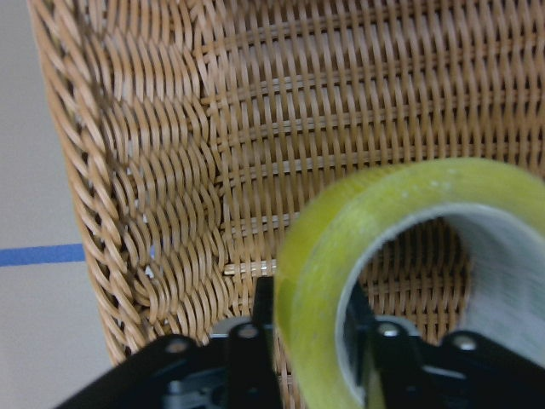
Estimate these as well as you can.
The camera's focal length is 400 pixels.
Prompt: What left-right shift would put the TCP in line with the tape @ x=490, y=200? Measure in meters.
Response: My estimate is 0.054 m right.

